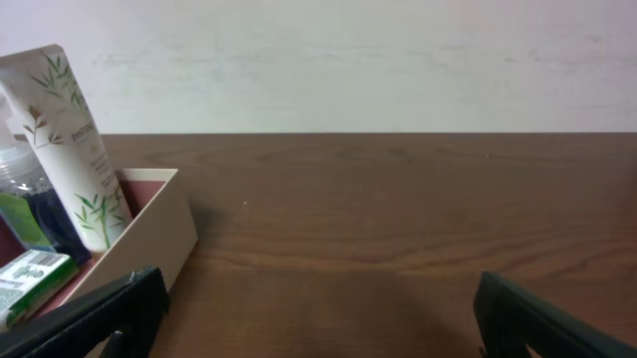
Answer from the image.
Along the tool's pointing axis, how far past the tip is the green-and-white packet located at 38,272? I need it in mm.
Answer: 157 mm
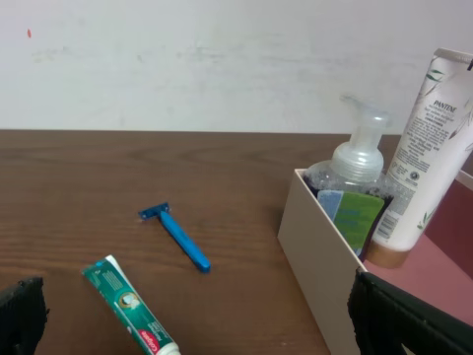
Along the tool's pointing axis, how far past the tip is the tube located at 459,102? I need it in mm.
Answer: 184 mm
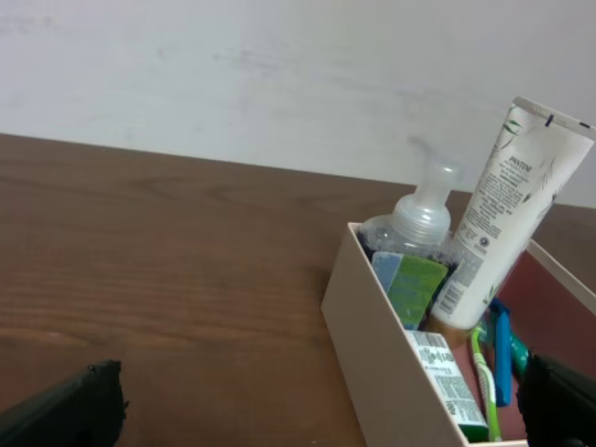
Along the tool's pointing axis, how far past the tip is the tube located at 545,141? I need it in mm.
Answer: 213 mm
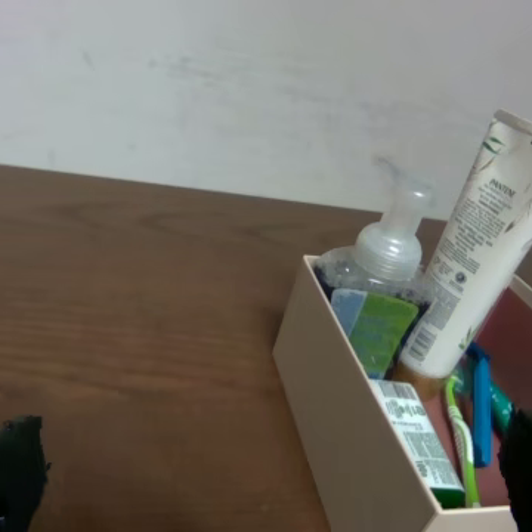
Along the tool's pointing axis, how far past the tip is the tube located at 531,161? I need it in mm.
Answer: 213 mm
